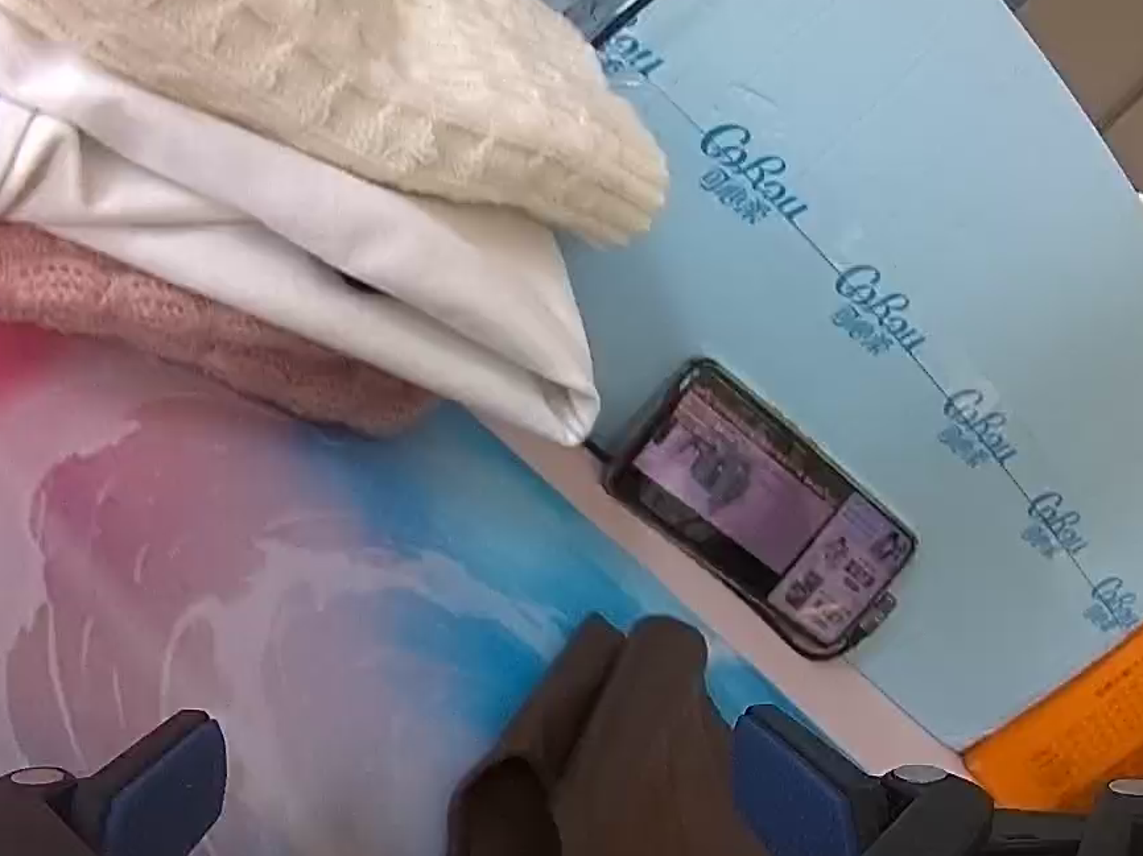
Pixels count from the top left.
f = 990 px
the phone at [710, 466] est. width = 7.7 cm
the phone at [710, 466] vs the white garment at [86, 157] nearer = the white garment
Distance (the phone at [710, 466], the pink knit at [28, 276]) = 32.1 cm
